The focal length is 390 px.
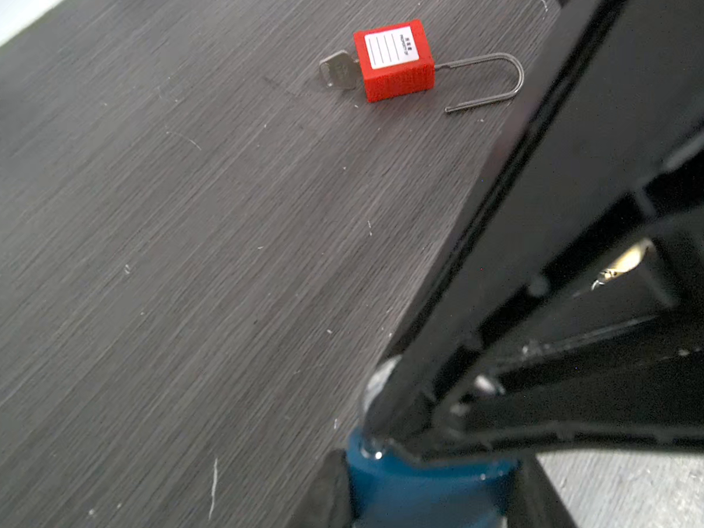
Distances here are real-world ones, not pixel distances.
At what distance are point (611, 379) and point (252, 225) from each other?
0.216 m

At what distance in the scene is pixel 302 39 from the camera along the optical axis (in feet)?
0.957

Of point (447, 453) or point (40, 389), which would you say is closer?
point (447, 453)

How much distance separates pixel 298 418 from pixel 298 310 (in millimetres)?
52

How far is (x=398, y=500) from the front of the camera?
8.6 centimetres

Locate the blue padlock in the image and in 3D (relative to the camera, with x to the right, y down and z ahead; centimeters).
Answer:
[428,509], at (1.7, 5.0, 8.5)

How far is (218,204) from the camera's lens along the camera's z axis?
25.8cm

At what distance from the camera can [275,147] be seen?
264 millimetres

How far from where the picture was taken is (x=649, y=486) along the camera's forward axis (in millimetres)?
160

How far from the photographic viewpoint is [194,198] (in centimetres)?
26.4

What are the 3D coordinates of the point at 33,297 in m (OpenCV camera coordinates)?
(-0.176, 0.017, 0.263)

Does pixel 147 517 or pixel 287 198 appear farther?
pixel 287 198

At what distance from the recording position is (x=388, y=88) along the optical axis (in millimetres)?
250

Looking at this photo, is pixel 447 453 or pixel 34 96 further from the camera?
pixel 34 96

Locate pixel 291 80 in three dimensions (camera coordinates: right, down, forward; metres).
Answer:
(-0.039, -0.120, 0.280)

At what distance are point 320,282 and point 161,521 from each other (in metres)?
0.125

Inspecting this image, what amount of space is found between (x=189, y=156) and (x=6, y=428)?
0.163 meters

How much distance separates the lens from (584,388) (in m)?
0.063
